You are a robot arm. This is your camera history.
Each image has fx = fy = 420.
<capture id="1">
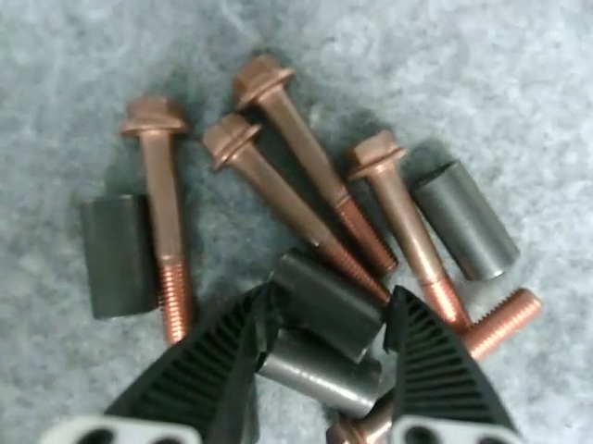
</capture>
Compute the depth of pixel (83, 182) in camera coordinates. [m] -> 0.12 metres
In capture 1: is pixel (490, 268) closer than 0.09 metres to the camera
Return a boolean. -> false
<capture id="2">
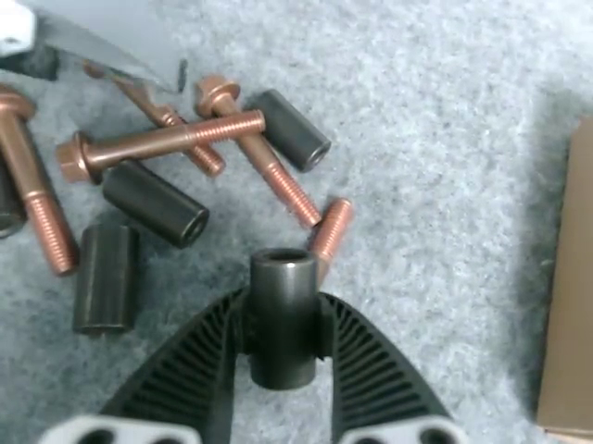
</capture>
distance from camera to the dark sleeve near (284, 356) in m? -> 0.11 metres
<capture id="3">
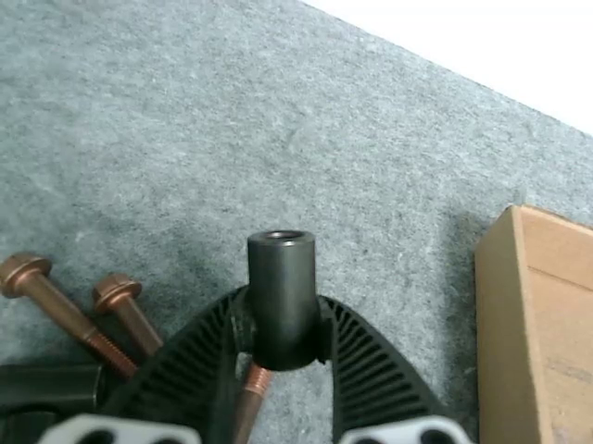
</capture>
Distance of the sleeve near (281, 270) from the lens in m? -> 0.11 metres
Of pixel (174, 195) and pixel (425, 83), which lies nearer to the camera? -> pixel (174, 195)
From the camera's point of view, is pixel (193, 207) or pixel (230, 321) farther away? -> pixel (193, 207)
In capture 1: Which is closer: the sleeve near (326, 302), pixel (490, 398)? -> pixel (490, 398)
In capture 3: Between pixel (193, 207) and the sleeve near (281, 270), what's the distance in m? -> 0.12 metres
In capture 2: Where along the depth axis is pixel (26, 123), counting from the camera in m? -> 0.16 metres
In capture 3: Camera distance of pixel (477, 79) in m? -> 0.39 metres
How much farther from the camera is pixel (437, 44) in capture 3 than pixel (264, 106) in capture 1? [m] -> 0.27 metres
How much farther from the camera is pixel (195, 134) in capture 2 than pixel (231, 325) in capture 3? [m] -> 0.05 metres
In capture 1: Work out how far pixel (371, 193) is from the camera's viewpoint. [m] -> 0.12 metres
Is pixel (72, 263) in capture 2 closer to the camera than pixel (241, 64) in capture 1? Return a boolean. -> false
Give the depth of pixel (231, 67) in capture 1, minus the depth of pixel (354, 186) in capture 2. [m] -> -0.06 metres
